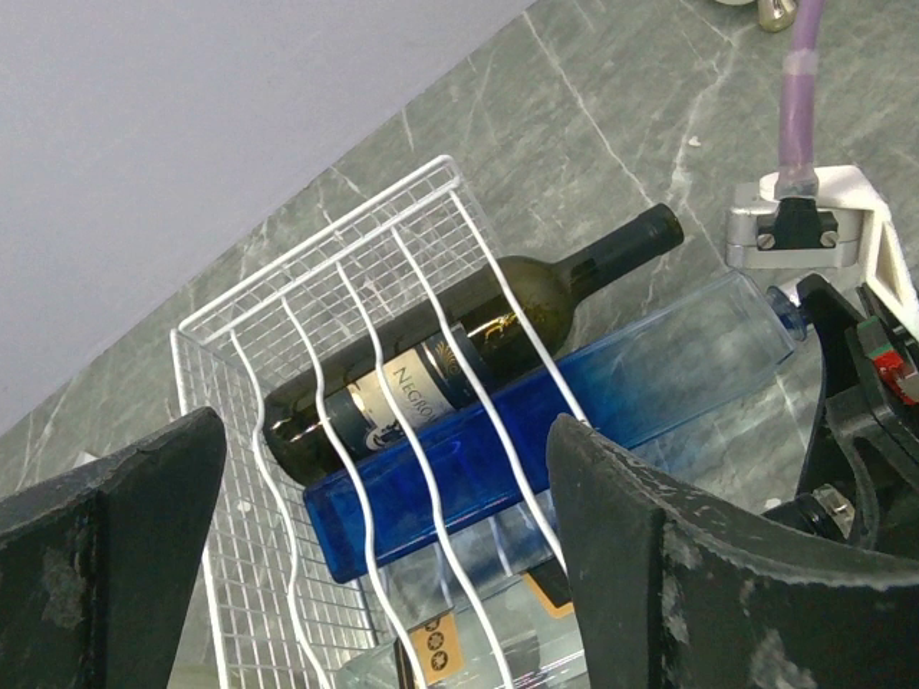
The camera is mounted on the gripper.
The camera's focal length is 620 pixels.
**Question:** Going left to right through the image, is the blue bottle near (x=608, y=404) the first of the dark green wine bottle near (x=437, y=373) and the blue bottle near (x=608, y=404) you would count?
**Answer:** no

**Question:** If the dark green wine bottle near (x=437, y=373) and the blue bottle near (x=608, y=404) traded places, would the dark green wine bottle near (x=437, y=373) end up to the right or left of the blue bottle near (x=608, y=404)?
**Answer:** right

